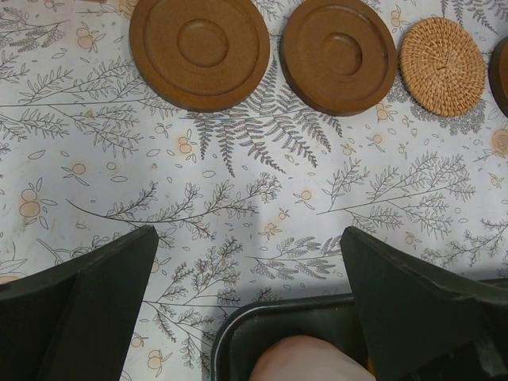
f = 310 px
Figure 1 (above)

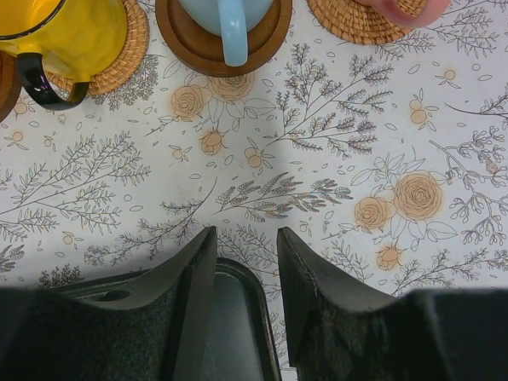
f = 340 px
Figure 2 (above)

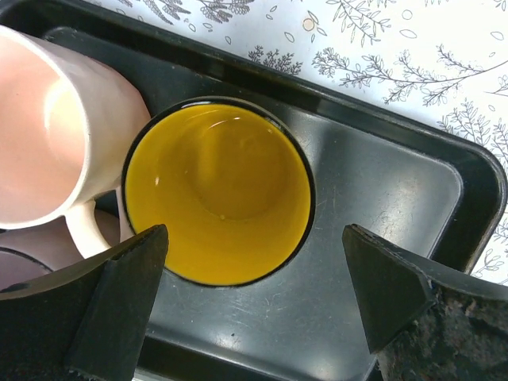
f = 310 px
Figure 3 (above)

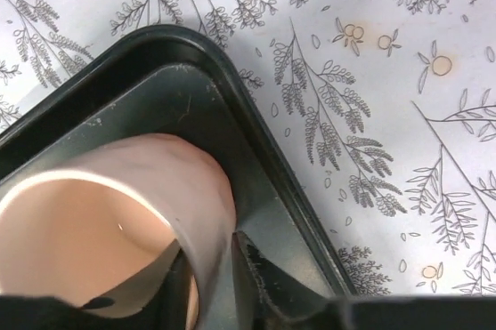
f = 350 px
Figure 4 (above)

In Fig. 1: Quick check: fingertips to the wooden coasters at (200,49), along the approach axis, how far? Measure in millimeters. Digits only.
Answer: 164
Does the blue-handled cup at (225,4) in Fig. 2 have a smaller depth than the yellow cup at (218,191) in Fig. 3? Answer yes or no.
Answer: Yes
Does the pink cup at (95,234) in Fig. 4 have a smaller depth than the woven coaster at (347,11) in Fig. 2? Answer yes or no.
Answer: Yes
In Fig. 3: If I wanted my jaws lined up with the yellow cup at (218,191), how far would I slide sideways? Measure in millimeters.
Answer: 26 left
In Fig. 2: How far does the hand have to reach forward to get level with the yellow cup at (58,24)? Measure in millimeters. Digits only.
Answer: 114
